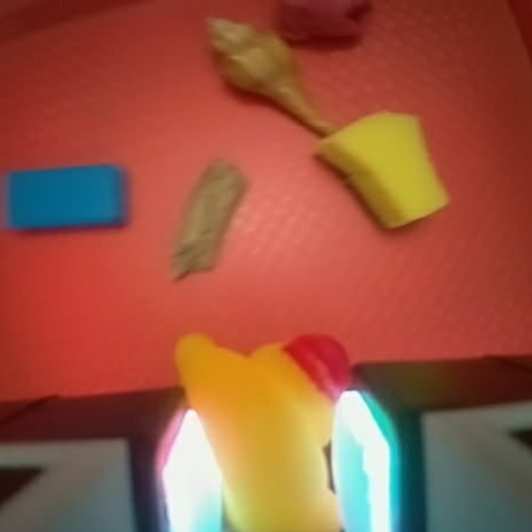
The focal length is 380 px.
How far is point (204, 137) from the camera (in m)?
0.205
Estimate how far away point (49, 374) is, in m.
0.205
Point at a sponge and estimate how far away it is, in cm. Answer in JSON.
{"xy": [381, 152], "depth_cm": 17.7}
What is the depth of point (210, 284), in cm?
20.7
